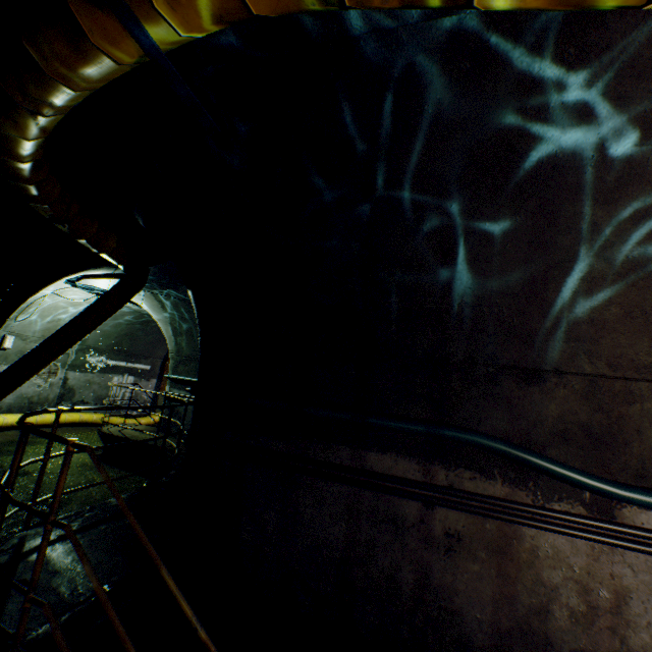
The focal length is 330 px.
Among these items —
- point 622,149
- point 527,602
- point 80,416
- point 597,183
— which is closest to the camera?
point 622,149

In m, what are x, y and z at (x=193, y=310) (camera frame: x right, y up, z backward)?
(-3.62, 0.43, -8.88)

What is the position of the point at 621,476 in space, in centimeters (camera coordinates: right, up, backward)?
(225, -114, -248)

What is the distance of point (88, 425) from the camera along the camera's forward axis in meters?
12.1

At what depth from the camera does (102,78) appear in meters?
1.94

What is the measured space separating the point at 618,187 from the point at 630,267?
60cm

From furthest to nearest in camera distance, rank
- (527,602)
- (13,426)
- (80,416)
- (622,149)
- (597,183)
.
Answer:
(80,416) → (13,426) → (527,602) → (597,183) → (622,149)

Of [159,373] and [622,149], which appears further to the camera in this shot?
[159,373]

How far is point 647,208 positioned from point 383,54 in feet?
6.59

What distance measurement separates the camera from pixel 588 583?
7.93 ft

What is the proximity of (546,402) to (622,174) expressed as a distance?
1.72 meters

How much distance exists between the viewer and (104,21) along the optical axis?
5.18ft

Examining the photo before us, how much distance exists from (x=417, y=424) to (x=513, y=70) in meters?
2.54

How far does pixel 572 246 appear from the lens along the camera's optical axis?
7.97ft

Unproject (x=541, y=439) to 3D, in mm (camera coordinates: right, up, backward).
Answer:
(1765, -930, -2670)

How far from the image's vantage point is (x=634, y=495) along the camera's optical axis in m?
2.32

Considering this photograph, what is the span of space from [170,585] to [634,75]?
3834 mm

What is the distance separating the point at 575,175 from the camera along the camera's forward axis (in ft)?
7.20

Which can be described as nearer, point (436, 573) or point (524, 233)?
point (524, 233)

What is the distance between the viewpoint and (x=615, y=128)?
1.97 meters

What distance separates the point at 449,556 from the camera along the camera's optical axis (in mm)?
2701

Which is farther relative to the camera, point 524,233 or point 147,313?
point 147,313

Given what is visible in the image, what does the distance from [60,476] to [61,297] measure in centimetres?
1017
